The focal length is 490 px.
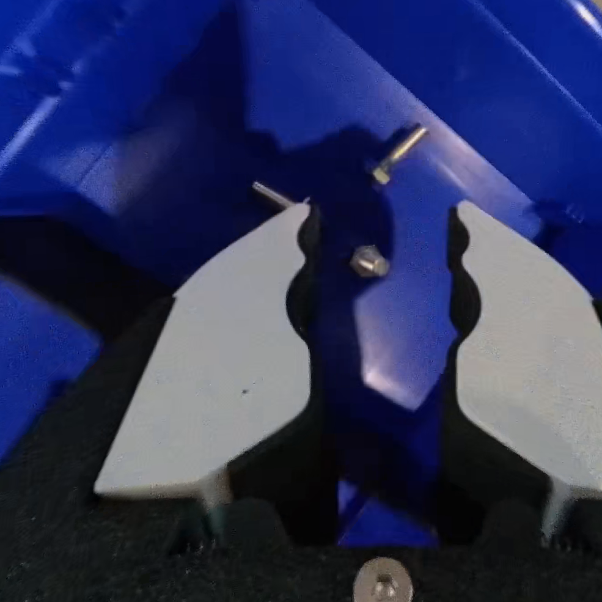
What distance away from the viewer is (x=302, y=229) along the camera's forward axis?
4.49 inches

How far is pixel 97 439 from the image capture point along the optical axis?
75 mm

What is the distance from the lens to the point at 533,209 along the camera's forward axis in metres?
0.220

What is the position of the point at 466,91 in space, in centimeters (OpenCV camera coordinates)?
(6.4, -8.1, 17.4)

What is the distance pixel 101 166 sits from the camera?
0.203 m

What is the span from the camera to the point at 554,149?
167 millimetres

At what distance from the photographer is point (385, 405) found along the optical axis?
23.6 cm

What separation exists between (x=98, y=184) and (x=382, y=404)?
0.506ft

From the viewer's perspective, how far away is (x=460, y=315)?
0.100 meters

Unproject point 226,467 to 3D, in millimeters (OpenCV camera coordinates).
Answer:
(-9, 21, 68)

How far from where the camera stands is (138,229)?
211mm

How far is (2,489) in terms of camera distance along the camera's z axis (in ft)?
0.233

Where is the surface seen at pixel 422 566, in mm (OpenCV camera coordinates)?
(13, 27, 52)
